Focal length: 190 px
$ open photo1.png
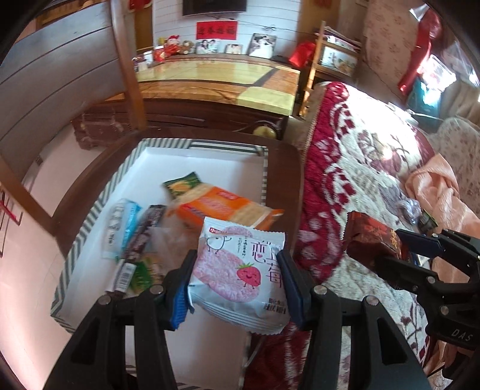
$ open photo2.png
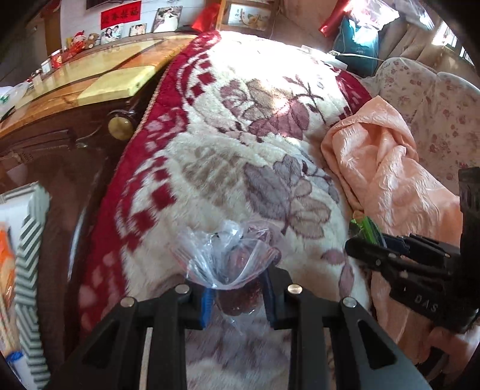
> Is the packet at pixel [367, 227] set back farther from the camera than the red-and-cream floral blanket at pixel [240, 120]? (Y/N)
N.
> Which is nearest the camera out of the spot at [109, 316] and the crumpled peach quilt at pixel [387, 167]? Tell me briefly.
The spot at [109, 316], I think.
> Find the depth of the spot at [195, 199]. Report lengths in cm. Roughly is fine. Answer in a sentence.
I'd say 20 centimeters.
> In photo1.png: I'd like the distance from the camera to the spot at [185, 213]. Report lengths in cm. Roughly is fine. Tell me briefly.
Roughly 19 centimeters from the viewpoint.
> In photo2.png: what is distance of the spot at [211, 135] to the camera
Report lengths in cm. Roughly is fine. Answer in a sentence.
The depth is 26 centimeters.
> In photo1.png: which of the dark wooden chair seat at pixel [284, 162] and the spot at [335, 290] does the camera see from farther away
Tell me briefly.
the dark wooden chair seat at pixel [284, 162]
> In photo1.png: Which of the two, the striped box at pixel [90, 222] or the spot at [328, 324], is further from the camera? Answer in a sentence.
The striped box at pixel [90, 222] is further.
